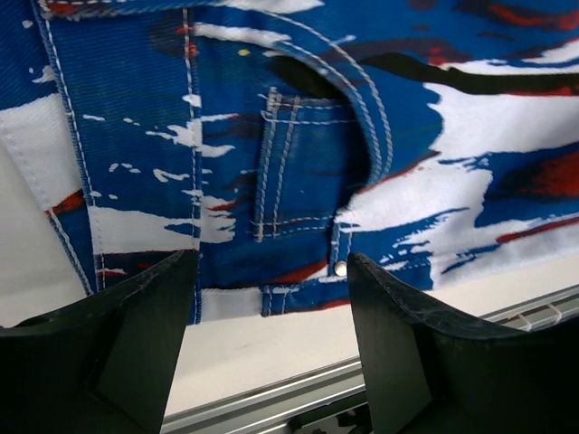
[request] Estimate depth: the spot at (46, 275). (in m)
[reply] Somewhere near 0.141 m.
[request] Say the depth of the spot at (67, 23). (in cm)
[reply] It's roughly 9.6 cm from the lens.
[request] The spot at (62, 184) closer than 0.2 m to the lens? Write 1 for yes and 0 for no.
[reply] 1
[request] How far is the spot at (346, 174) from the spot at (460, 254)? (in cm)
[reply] About 10.9 cm, straight-line.
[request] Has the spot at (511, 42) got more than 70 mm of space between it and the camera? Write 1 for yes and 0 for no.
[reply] 1
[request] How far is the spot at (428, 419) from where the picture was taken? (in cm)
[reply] Roughly 7.2 cm.
